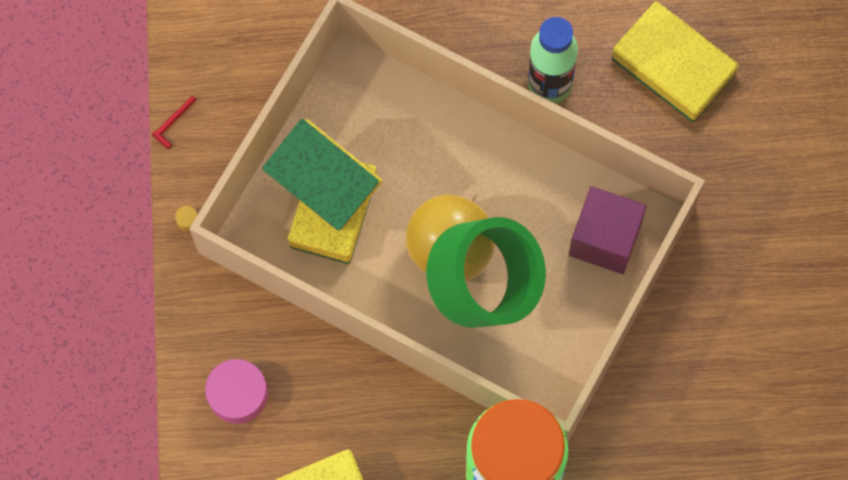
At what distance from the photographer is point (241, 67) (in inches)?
78.94

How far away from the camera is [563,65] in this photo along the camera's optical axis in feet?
6.252

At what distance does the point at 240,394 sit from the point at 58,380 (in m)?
1.019

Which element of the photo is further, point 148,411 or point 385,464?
point 148,411

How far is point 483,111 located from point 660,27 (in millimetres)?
183

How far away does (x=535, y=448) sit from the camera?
174.4 cm

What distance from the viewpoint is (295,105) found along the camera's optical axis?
78.29 inches

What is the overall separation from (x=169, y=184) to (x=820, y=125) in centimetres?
61.0

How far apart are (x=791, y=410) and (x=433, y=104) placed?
0.435 m

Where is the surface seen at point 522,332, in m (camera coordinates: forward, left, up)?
(1.922, -0.089, -0.084)

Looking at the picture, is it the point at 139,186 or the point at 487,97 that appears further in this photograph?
the point at 139,186

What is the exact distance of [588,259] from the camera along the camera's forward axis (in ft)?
6.333

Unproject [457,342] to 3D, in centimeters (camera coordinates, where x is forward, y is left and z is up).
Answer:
(192.0, -3.0, -9.3)

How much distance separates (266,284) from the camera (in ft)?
6.303

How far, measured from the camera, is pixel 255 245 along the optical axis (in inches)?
76.77

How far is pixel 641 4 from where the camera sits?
2018 millimetres

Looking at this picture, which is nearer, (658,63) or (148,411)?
(658,63)
